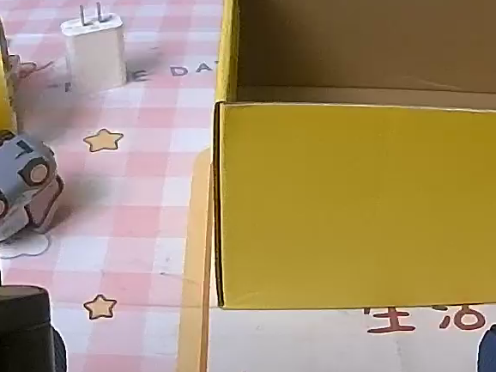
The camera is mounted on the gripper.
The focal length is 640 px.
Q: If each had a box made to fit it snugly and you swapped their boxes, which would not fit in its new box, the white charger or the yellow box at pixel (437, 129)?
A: The yellow box.
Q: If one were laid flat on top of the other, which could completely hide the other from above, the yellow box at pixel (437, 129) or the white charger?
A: The yellow box.
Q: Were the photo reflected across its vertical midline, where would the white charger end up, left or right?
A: Right.
